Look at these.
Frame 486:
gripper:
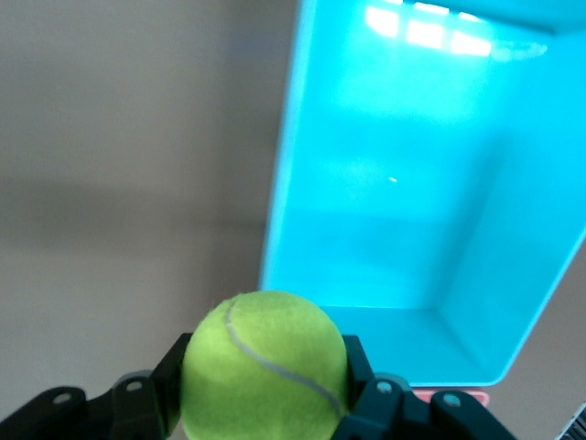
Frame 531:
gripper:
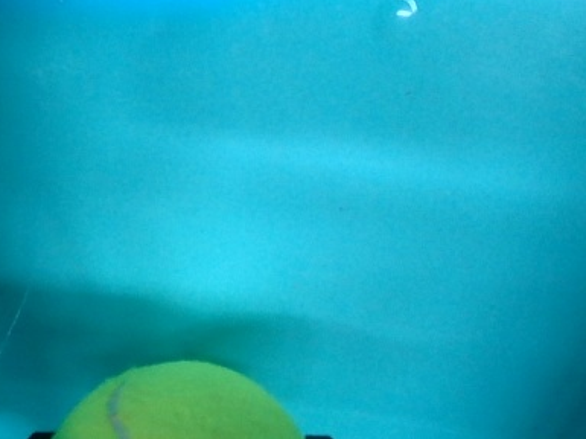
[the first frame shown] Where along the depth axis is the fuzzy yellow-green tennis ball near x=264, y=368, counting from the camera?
4.7 inches.
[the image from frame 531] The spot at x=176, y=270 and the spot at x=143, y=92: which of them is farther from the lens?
The spot at x=176, y=270.
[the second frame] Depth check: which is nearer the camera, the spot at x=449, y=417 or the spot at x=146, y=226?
The spot at x=146, y=226.
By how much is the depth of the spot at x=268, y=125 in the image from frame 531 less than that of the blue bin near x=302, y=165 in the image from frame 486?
6.9 inches.
